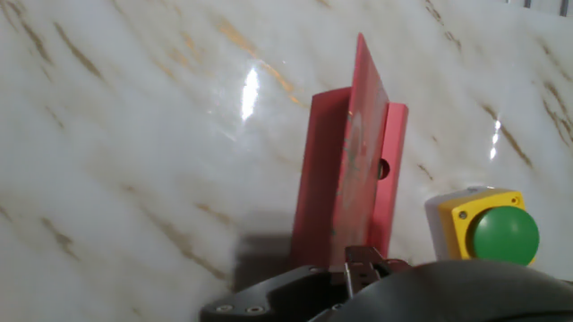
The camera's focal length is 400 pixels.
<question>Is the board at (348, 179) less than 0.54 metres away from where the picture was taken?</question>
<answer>Yes.</answer>
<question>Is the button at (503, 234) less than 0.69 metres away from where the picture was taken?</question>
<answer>Yes.</answer>
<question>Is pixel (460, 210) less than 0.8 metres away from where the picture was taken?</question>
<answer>Yes.</answer>
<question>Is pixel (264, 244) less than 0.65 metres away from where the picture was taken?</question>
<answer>Yes.</answer>
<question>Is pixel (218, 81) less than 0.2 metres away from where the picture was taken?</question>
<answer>No.</answer>
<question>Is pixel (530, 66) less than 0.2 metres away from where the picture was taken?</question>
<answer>No.</answer>
